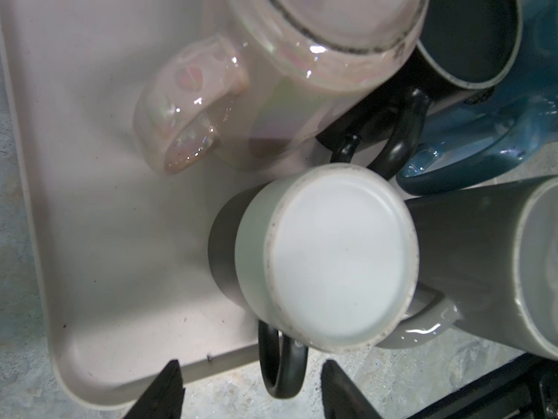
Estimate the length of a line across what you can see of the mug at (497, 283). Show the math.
Actual size ~ 6.9 cm
Endpoints: (494, 340), (505, 183)
Apparent size = sqrt((505 - 494)**2 + (340 - 183)**2) = 157 px
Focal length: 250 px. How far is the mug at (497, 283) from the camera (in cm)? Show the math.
Distance = focal length * actual size / apparent size = 250 * 6.9 / 157 = 11.0 cm
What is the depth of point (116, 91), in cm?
17.1
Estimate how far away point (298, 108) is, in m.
0.100
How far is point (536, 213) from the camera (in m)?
0.107
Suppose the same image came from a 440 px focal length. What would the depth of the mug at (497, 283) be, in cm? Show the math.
Distance = focal length * actual size / apparent size = 440 * 6.9 / 157 = 19.3 cm
